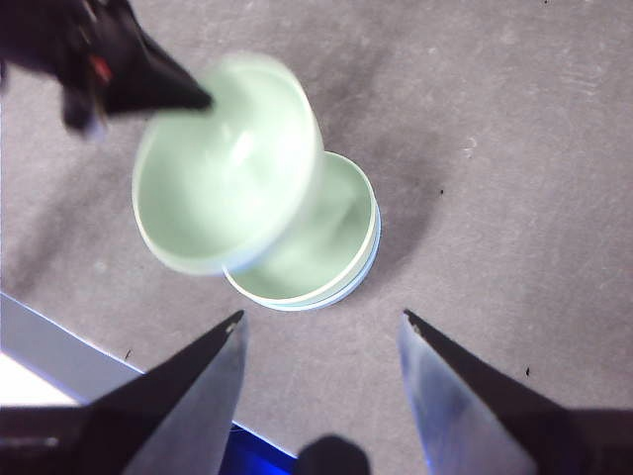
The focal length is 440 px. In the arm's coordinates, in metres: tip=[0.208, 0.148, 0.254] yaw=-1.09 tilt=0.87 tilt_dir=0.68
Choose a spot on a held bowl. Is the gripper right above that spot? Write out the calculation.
Held bowl: at (223, 168)
Where the gripper would land: (391, 412)
Gap right in the picture ≈ -0.104 m
Gap up in the picture ≈ 0.156 m
Picture right, in the arm's axes = (cos(yaw), sin(yaw)) = (cos(-1.09), sin(-1.09)) = (0.462, -0.887)
Picture up, in the arm's axes = (-sin(yaw), cos(yaw)) = (0.887, 0.462)
Move = gap right × picture right + gap up × picture up = -0.104 × (0.462, -0.887) + 0.156 × (0.887, 0.462) = (0.090, 0.164) m
Goal = tip + move = (0.208, 0.148) + (0.090, 0.164) = (0.298, 0.312) m
Distance to move = √(0.090² + 0.164²) = 0.187 m
Lined up (within 0.02 m)? 0.187 ≥ 0.02, so no
